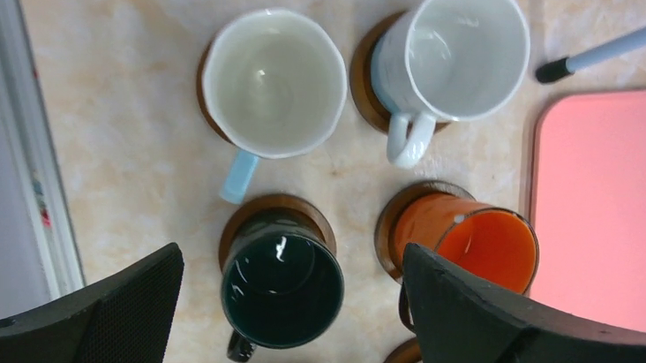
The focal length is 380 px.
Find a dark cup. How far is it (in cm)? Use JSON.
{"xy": [281, 287], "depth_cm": 35.2}
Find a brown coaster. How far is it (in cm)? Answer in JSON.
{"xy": [422, 188], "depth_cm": 35.9}
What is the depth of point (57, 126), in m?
0.320
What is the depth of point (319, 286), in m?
0.323
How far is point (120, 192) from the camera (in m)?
0.336
